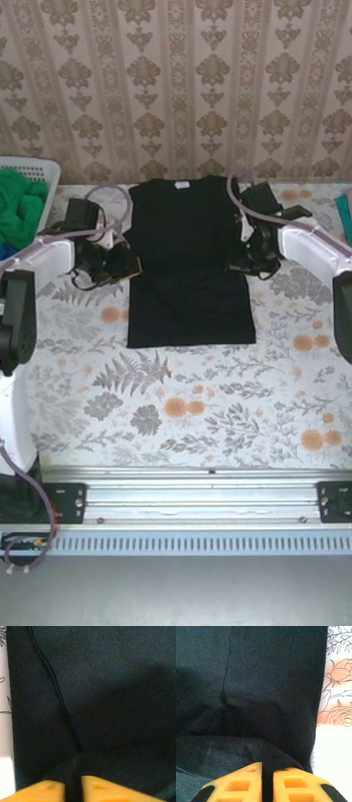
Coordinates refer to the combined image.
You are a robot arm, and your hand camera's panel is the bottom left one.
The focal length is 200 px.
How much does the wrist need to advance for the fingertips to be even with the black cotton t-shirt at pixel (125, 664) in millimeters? 73 millimeters
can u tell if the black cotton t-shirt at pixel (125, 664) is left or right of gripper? right
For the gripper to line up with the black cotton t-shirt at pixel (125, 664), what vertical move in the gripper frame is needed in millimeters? up 40 millimeters
